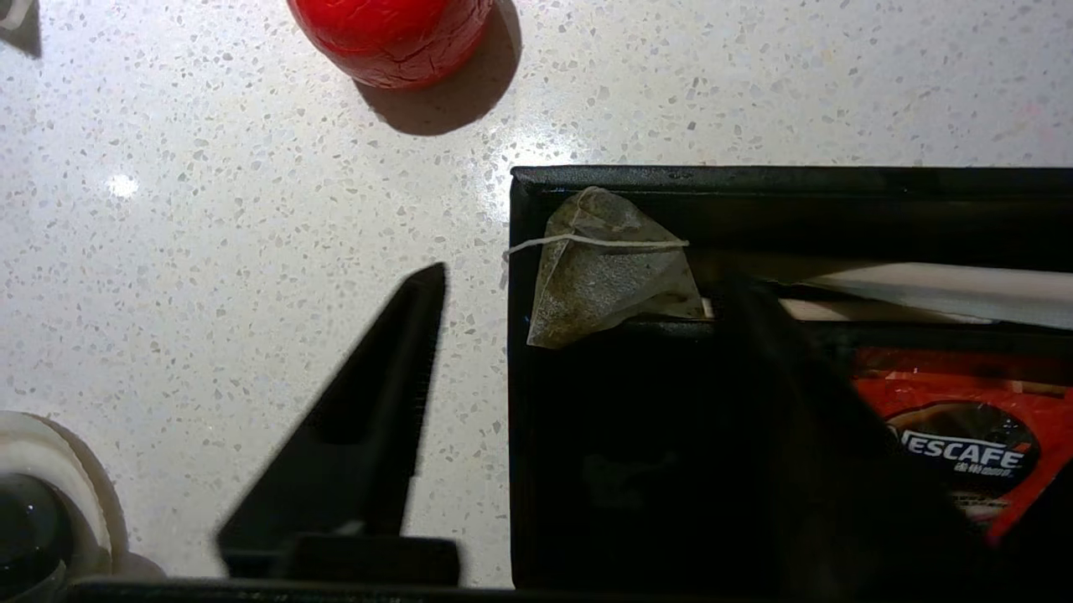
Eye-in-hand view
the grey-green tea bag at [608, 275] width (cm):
4
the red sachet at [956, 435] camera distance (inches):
6
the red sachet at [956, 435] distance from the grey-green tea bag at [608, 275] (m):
0.12
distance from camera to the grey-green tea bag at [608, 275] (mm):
127
